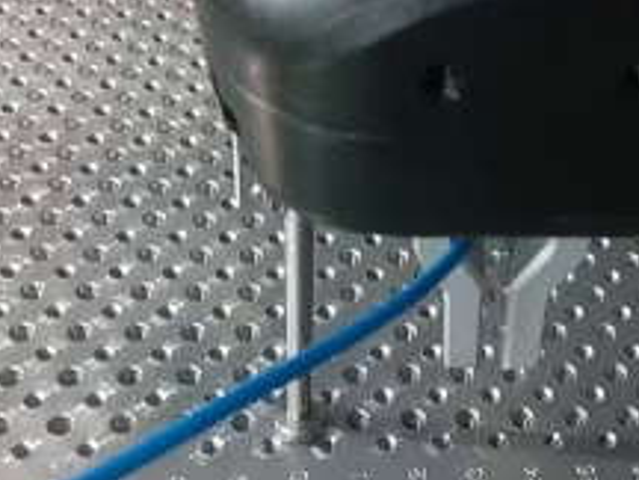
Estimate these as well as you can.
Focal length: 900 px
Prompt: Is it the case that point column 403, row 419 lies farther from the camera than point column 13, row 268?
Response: no

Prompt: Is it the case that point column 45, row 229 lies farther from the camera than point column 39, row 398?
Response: yes

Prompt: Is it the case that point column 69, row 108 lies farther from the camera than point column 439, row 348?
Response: yes

